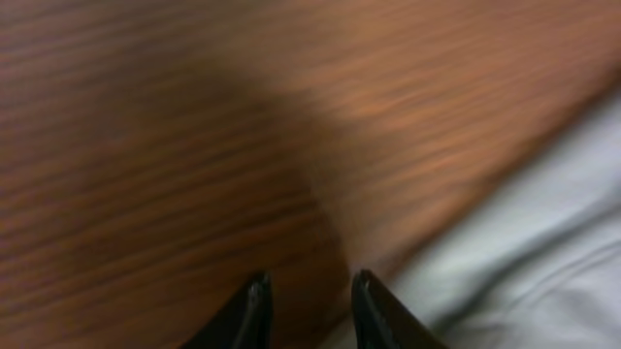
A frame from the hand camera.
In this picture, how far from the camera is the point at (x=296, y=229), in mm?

104 mm

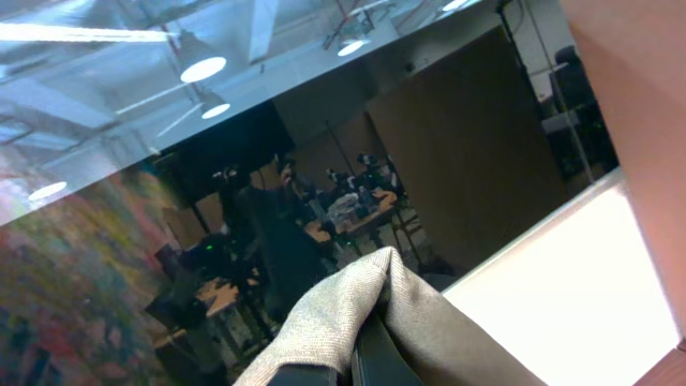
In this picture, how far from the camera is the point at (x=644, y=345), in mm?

713 mm

